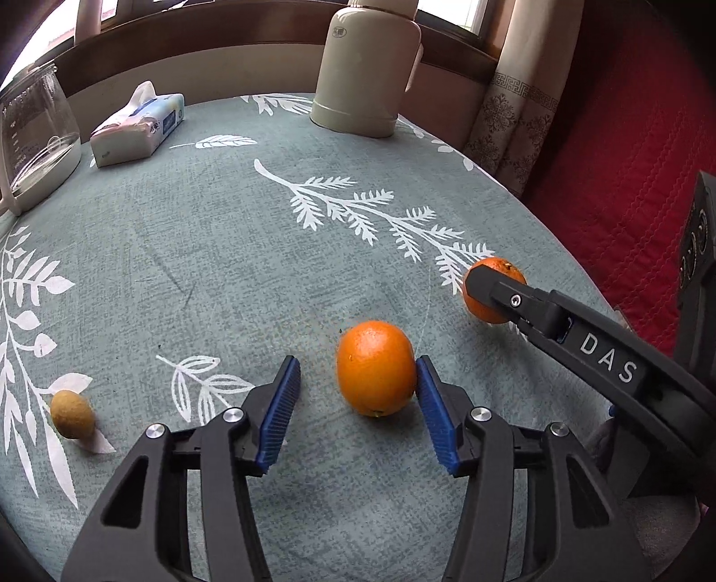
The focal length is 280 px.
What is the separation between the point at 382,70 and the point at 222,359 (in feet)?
1.15

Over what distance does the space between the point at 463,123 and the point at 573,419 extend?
0.95 metres

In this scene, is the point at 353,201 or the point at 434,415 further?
the point at 353,201

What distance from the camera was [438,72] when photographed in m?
0.58

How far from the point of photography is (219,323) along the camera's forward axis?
0.438ft

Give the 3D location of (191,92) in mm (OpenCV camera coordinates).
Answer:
(-330, -405, 370)

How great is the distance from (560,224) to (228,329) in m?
1.08

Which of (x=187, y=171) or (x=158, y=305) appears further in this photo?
(x=187, y=171)

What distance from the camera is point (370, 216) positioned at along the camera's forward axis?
0.687 ft

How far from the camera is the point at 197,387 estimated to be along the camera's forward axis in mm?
111

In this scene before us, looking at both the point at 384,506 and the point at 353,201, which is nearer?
the point at 384,506

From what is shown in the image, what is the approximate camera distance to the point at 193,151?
0.749 feet

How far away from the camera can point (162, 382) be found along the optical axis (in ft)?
0.35

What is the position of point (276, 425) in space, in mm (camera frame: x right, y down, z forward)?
(-27, 45, 83)

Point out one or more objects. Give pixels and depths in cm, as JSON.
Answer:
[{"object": "table", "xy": [224, 251], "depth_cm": 16.2}, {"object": "smooth orange", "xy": [376, 367], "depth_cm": 10.5}]

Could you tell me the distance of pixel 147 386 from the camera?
0.10m

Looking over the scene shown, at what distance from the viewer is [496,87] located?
618 millimetres

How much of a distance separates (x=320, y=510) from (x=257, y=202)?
0.20m
